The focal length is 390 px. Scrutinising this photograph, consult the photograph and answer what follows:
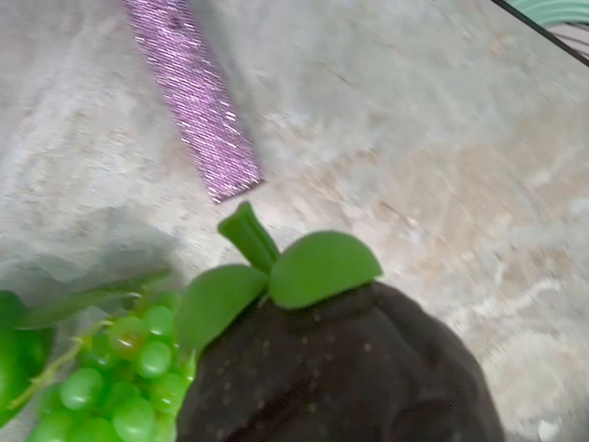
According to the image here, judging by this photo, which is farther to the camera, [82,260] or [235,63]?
[235,63]

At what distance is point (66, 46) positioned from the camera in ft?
0.887

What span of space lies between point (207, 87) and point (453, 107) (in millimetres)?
203

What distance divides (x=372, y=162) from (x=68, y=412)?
23.4 centimetres

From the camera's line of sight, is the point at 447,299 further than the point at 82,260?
Yes

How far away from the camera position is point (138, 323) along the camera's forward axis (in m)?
0.217

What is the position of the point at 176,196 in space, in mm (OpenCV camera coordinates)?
(-78, -15, 272)

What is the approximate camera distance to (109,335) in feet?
0.694

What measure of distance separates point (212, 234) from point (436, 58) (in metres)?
0.230

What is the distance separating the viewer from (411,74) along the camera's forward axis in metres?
0.318

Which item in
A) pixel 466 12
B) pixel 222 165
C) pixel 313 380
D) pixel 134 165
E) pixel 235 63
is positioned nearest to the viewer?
pixel 313 380

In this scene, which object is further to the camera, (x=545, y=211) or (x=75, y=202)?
(x=545, y=211)

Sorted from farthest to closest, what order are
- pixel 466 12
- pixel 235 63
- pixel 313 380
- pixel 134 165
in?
1. pixel 466 12
2. pixel 235 63
3. pixel 134 165
4. pixel 313 380

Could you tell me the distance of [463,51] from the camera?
331 millimetres

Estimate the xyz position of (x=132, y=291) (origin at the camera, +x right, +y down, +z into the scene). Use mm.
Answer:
(-89, 36, 228)

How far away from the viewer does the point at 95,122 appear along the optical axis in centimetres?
26.8

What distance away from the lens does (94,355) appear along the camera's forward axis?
20.8cm

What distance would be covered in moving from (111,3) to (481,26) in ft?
0.989

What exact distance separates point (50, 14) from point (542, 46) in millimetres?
403

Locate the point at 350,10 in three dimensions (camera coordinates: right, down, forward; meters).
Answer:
(0.046, -0.160, 0.314)

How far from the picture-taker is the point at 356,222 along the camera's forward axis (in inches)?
11.59

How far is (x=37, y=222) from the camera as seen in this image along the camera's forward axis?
0.838ft

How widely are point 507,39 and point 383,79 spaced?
0.443 feet
